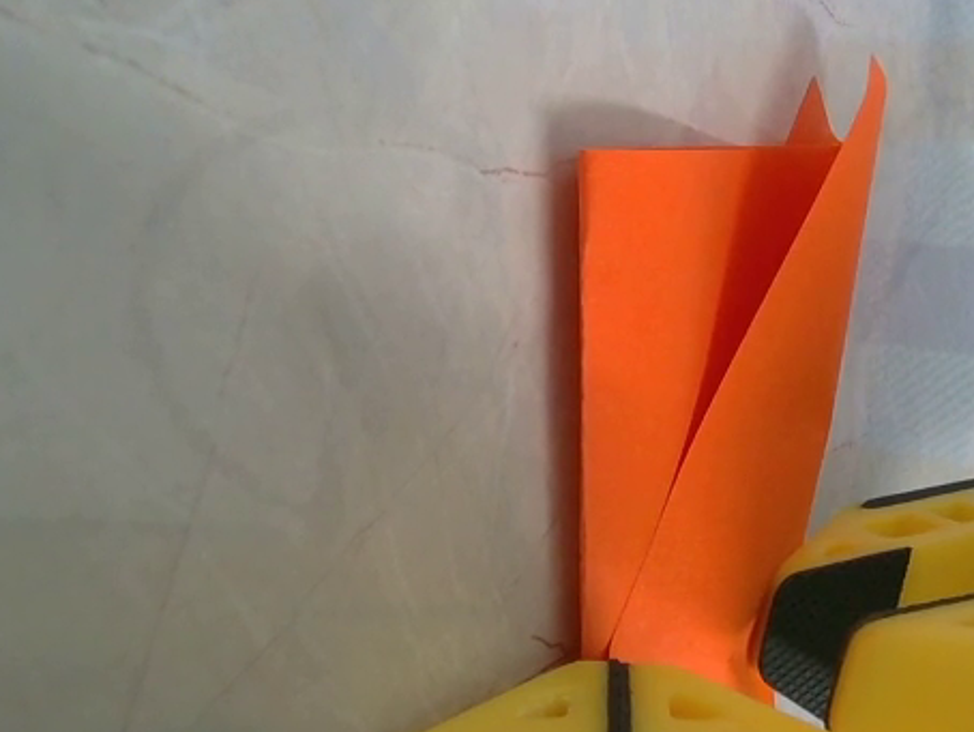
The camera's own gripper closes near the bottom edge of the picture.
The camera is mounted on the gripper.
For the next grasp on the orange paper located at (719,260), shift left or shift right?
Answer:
right
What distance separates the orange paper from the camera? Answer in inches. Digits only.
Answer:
4.1
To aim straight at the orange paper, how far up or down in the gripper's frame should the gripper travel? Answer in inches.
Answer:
1.6 up
